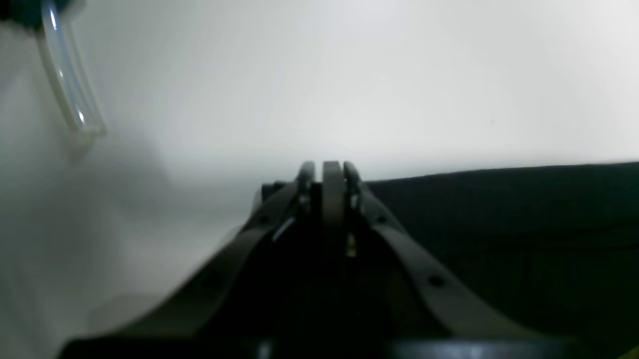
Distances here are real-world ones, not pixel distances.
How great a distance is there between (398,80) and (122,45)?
226mm

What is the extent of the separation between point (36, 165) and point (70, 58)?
0.087 metres

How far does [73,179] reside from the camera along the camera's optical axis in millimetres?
200

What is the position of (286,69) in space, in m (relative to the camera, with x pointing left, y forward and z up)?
(0.032, 0.223, 0.093)

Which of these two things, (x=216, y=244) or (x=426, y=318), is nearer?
(x=426, y=318)

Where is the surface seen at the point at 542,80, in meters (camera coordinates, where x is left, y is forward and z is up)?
(-0.196, 0.241, 0.092)

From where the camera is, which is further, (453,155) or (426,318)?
(453,155)

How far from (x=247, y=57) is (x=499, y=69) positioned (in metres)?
0.219

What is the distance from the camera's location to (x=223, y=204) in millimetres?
209

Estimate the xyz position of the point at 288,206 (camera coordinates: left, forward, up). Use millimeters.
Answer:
(13, 93, -8)

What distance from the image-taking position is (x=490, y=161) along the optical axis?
22.9 cm

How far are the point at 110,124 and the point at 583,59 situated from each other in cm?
41.4

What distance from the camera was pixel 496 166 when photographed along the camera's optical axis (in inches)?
9.01

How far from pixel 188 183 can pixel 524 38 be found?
12.49 inches

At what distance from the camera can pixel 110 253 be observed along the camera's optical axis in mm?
197

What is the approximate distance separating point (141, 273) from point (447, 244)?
22.2 centimetres

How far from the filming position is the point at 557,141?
0.236 meters

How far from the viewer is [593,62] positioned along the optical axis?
24.8cm

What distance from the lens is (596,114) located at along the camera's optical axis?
242mm

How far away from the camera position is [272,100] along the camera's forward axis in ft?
0.721

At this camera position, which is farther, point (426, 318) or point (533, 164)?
point (533, 164)
